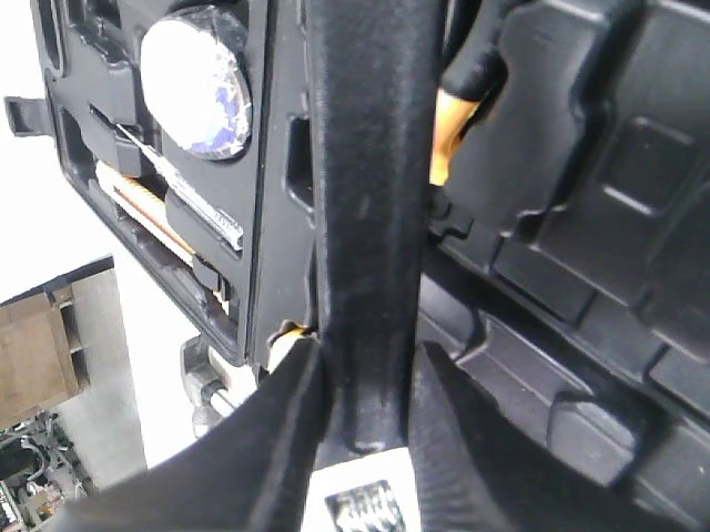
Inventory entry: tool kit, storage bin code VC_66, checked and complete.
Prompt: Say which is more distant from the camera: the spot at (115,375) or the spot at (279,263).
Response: The spot at (115,375)

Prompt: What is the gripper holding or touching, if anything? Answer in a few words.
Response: A long, flat black object

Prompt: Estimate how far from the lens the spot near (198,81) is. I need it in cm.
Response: 19.8 centimetres

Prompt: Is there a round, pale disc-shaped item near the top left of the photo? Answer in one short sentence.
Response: Yes, there is a round, pale disc-shaped item near the top left.

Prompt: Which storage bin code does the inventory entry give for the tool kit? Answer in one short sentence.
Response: The storage bin code is VC_66.

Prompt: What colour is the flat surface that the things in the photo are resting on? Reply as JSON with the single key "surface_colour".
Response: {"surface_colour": "white"}

